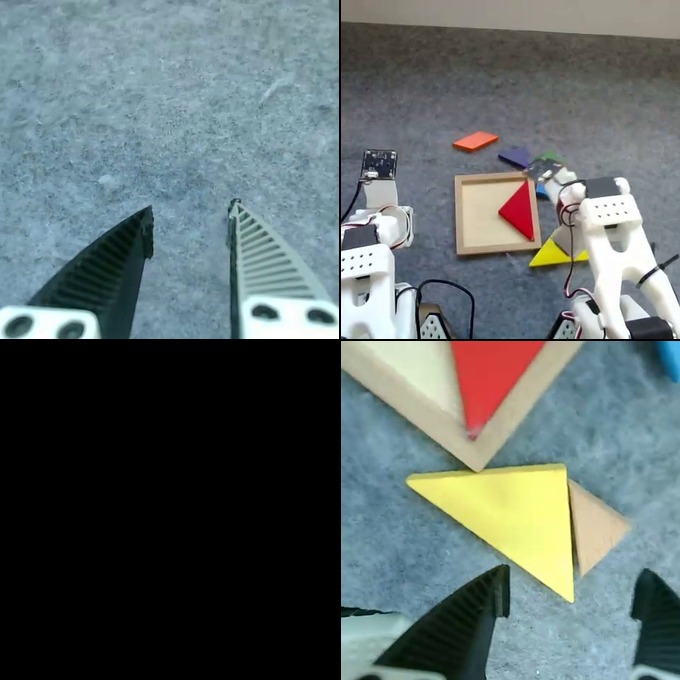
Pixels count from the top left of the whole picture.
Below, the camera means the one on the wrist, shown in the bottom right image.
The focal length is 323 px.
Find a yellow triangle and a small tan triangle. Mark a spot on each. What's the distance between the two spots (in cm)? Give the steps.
Yellow triangle: pixel (508, 514), depth ≈ 14.2 cm
Small tan triangle: pixel (594, 527), depth ≈ 14.3 cm
Offset in the image plane ≈ 3.8 cm
Depth offset = 14.3 - 14.2 = 0.1 cm
Total distance = √(offset in the image plane² + depth offset²) = √(3.8² + 0.1²) = 3.8 cm
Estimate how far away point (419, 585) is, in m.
0.173
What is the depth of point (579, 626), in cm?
17.9
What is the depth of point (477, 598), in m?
0.102
